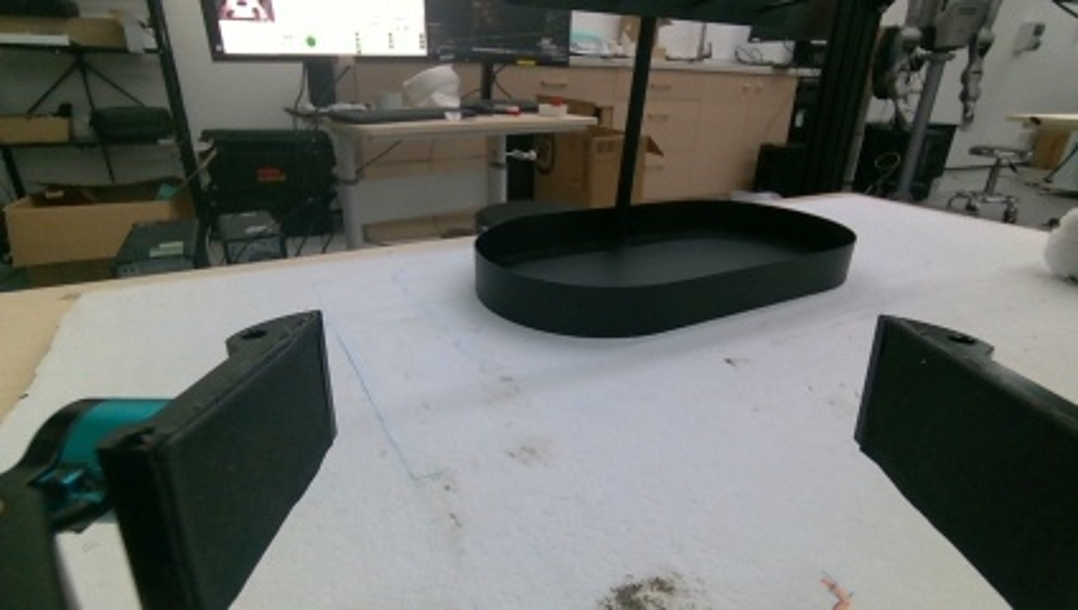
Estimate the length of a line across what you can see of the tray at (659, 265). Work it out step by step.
Physical size ≈ 25.7 cm
Edge pixels: (475, 284), (853, 250)
Apparent size = √((853 - 475)² + (284 - 250)²) = 380 px
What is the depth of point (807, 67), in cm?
334.6
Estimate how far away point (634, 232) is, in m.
0.471
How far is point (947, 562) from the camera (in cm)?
16.8
